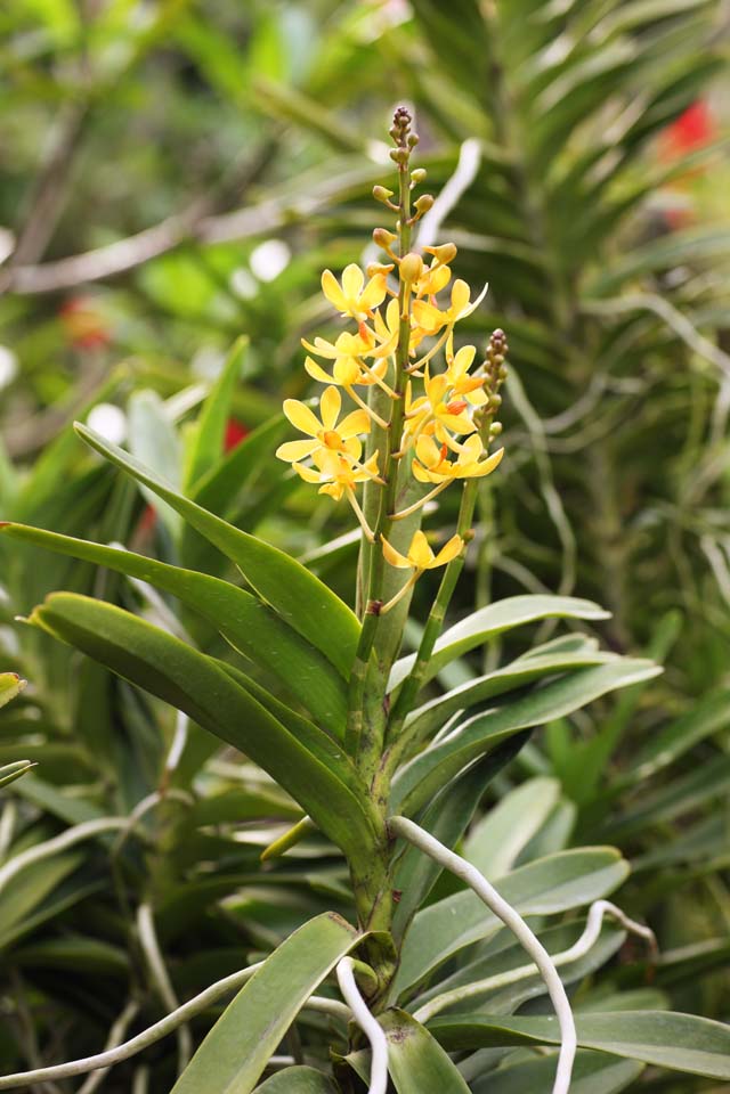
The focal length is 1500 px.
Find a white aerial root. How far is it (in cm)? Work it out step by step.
Position in the image: (529, 969)
Opposite edges: (415, 1017), (641, 923)
Apparent size = √((641 - 415)² + (1017 - 923)²) = 245 px
Actual size ≈ 10.1 cm
Distance = focal length × actual size / apparent size = 1500 × 10.1 / 245 = 61.8 cm
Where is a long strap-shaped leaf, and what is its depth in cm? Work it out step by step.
Position in the image: (219, 709)
Opposite edges: (55, 593), (373, 825)
Apparent size = √((373 - 55)² + (825 - 593)²) = 394 px
Actual size ≈ 14.9 cm
Distance = focal length × actual size / apparent size = 1500 × 14.9 / 394 = 56.7 cm
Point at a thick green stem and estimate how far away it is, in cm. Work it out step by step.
Position in the image: (373, 602)
Opposite edges: (359, 766), (405, 160)
Apparent size = √((405 - 359)² + (766 - 160)²) = 608 px
Actual size ≈ 23.1 cm
Distance = focal length × actual size / apparent size = 1500 × 23.1 / 608 = 57.0 cm
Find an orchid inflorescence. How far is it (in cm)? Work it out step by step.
Position in the image: (399, 375)
Opposite edges: (389, 563), (406, 112)
Apparent size = √((406 - 389)² + (563 - 112)²) = 451 px
Actual size ≈ 17.0 cm
Distance = focal length × actual size / apparent size = 1500 × 17.0 / 451 = 56.5 cm
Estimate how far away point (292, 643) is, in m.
0.595
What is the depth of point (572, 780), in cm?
85.7
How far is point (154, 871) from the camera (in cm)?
75.2
